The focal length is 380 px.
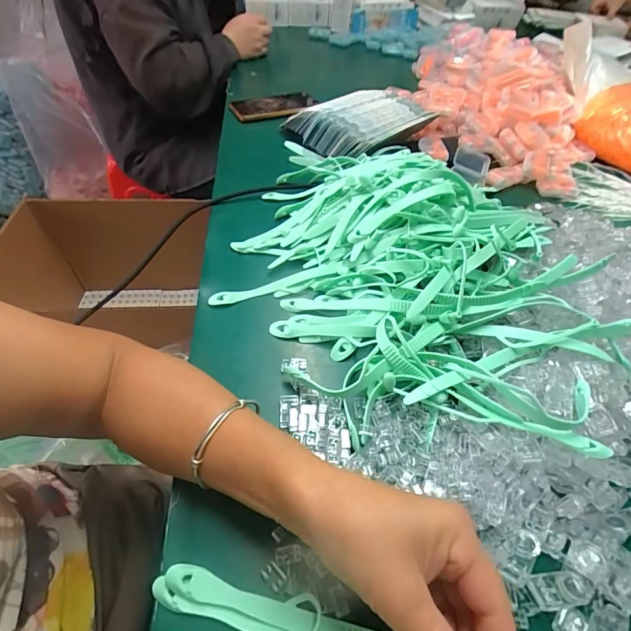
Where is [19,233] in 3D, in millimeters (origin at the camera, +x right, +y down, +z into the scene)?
(-719, -200, 926)

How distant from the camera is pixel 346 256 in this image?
434 millimetres

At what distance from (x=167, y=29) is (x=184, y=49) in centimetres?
5.5

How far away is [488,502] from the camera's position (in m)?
0.27

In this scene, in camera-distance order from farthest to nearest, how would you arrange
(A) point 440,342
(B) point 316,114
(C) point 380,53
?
(C) point 380,53
(B) point 316,114
(A) point 440,342

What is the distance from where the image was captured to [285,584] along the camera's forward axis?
9.65 inches

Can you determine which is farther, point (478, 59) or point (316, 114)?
point (478, 59)

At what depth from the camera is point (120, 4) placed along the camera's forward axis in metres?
0.68

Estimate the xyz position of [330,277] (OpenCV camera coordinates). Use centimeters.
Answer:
(1.6, -4.1, 41.9)

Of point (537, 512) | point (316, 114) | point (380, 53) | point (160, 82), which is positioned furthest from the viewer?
point (380, 53)

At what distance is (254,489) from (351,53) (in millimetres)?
1103

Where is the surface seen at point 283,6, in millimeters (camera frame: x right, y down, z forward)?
(-84, -797, 983)

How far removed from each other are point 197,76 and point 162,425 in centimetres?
81.3

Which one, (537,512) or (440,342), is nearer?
(537,512)

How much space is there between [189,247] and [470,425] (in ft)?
2.86

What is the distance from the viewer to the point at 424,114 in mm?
590

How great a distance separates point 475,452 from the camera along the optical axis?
0.961 ft

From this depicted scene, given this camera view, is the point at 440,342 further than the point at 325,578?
Yes

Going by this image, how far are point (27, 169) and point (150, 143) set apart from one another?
3.131 feet

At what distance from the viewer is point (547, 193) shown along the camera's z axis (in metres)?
0.57

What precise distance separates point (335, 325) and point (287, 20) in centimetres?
105.2

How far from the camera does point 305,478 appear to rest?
0.21m

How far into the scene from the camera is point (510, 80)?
644 mm
